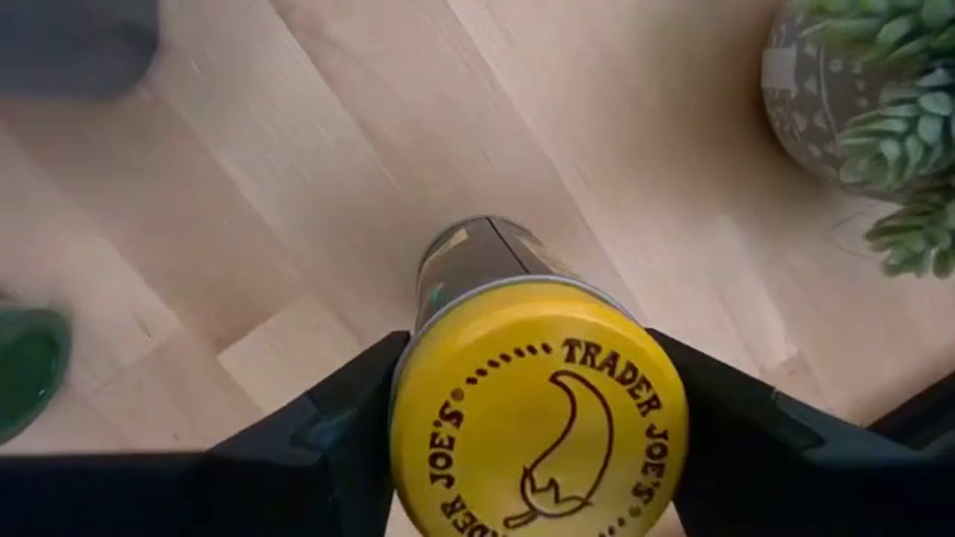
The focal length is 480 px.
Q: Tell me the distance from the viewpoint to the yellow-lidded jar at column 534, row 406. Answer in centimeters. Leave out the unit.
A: 7
